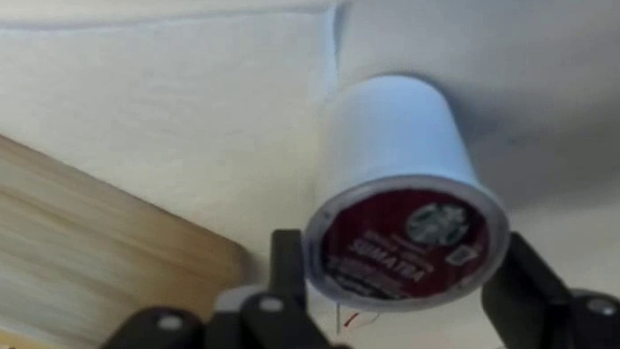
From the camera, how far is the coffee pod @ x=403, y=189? 0.14 metres
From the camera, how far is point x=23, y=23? 0.17 metres
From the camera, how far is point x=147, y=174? 0.21 metres
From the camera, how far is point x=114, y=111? 0.19 metres
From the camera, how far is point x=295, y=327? 0.12 metres
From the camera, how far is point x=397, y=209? 0.15 metres
